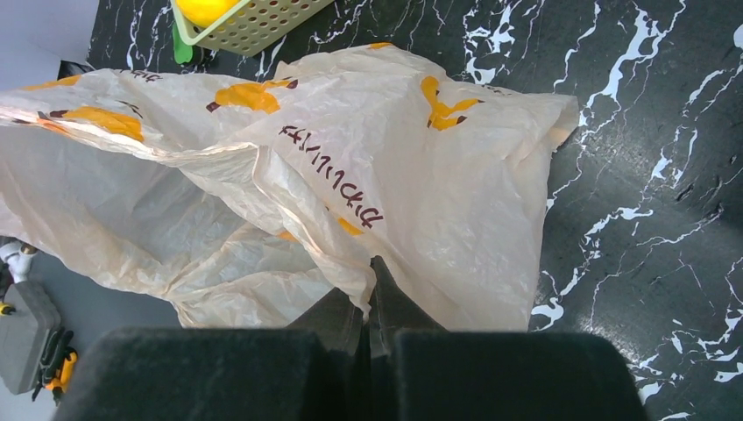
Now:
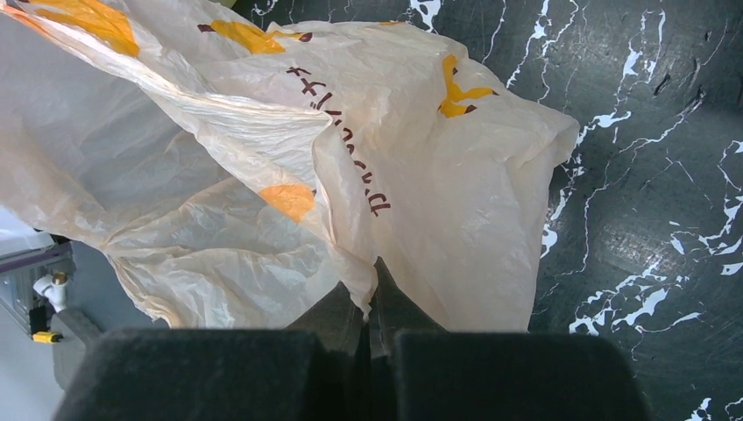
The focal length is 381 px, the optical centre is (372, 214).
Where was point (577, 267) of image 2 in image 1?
hidden
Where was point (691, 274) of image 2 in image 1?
[686, 374]
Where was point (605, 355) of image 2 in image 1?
on the gripper
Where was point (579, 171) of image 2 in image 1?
[596, 254]
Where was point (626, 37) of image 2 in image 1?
[659, 143]
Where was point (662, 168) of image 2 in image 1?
[674, 268]
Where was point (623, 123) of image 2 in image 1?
[644, 219]
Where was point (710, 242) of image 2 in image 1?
[708, 347]
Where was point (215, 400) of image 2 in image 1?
on the gripper
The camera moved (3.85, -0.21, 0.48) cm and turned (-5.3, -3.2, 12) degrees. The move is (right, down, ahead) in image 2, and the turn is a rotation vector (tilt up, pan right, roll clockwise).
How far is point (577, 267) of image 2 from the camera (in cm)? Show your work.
In image 1: hidden, so can't triangulate
Estimated depth ≈ 30.3 cm
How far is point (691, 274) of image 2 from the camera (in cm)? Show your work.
In image 1: (686, 374)
Lens distortion: small
With the camera's turn undone = (686, 374) rotated by (5.3, 3.2, -12) degrees = (738, 270)
Disparity in x = 738 - 691 = 47 px
Pixels from centre = 738 - 372 = 366 px
Depth = (focal length × move right - pixels from centre × move ahead) / disparity = (381 × 3.85 - 366 × 0.48) / 47 = (1466.85 - 175.68) / 47 = 1291.17 / 47 = 27.5 cm
